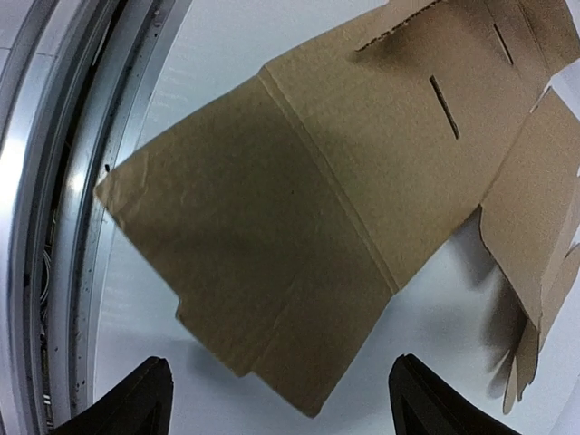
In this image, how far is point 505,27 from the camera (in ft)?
0.482

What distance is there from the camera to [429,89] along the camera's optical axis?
11.7cm

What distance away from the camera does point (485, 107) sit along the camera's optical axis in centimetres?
13.5

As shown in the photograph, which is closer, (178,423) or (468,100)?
(178,423)

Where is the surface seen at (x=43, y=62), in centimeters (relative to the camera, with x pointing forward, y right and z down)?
(6.7, -7.3, -4.7)

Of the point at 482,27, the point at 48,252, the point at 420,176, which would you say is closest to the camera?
the point at 48,252

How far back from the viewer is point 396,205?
4.42 inches

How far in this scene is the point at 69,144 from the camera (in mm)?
92

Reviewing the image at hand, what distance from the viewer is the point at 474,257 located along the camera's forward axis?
0.151 meters

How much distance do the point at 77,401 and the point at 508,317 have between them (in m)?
0.262

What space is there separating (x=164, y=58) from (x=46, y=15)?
45 mm

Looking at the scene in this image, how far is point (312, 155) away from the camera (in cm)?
9.6

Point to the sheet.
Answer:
[245, 208]

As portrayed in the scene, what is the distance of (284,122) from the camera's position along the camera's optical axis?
9.1cm

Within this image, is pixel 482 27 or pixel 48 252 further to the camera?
pixel 482 27

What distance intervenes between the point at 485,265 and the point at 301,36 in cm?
15.7

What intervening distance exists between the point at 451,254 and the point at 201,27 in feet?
0.500

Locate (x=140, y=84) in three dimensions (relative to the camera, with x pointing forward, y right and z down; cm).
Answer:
(9.5, -5.0, -4.7)
